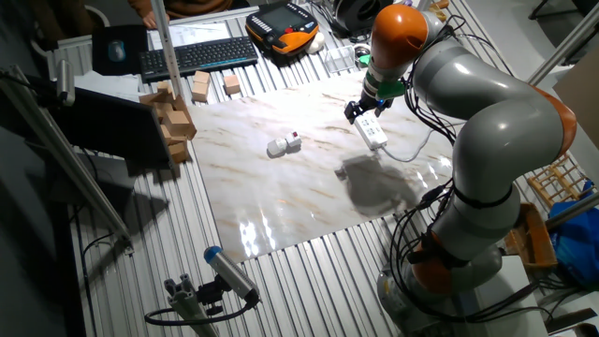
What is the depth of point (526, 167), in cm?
71.7
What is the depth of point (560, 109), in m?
0.727
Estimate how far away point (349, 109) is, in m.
1.251
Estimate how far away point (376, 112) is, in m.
1.342
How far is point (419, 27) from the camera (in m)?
0.957
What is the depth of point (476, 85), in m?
0.809
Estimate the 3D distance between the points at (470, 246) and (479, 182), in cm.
20.1
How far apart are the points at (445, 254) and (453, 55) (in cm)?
41.4
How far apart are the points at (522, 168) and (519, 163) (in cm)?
1.5
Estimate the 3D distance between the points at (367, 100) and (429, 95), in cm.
35.5
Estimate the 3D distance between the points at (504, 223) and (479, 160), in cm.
19.1
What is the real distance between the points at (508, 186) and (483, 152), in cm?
10.8
